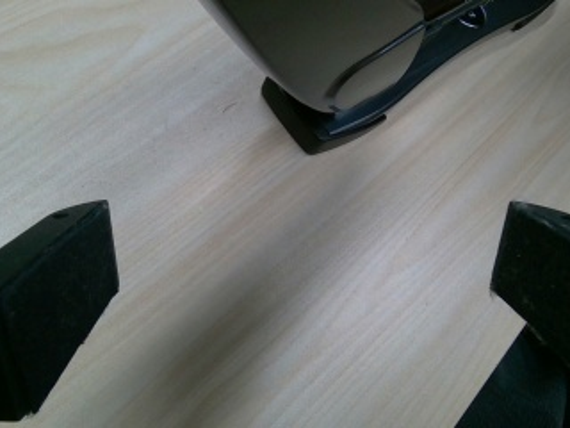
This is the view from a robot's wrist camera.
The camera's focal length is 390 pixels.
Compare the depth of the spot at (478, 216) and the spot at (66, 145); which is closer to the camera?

spot at (66, 145)

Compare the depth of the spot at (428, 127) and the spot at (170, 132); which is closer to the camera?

spot at (170, 132)

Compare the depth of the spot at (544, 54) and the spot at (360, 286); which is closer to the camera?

spot at (360, 286)

